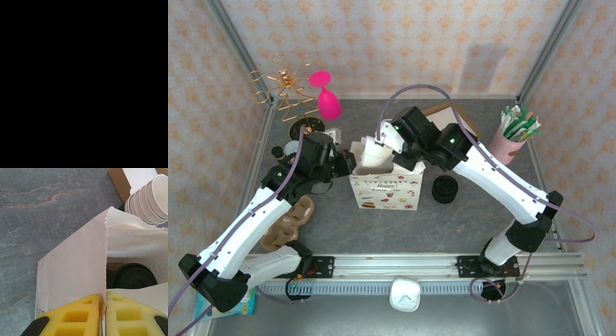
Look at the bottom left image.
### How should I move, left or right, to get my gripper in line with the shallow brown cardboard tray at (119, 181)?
Confirmed: right.

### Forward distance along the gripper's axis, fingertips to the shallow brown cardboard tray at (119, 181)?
The shallow brown cardboard tray at (119, 181): 0.414 meters.

